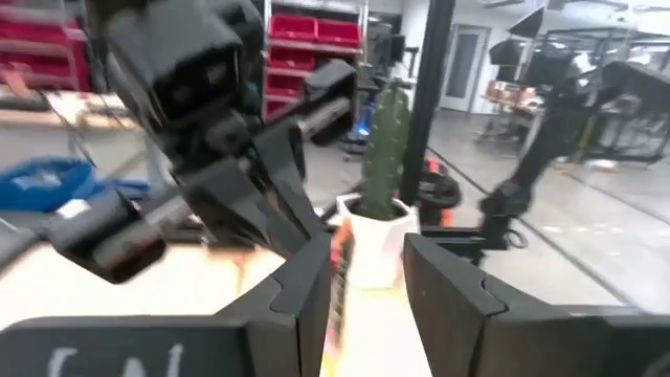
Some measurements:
Is pixel column 488, row 203 more distant from the camera than 130 cm? -> Nope.
Given pixel column 107, row 217 and pixel column 626, row 140, return the one closer to the camera. -> Pixel column 107, row 217.
Depth check: which is nearer the camera, pixel column 479, row 25 or pixel column 501, row 202? -> Pixel column 501, row 202.
What depth would a depth sensor at the camera report for pixel column 192, row 191? -> Around 16 cm.
Roughly how far is pixel column 626, row 140 from pixel column 509, row 137 in the actual scene? -> Around 151 cm.
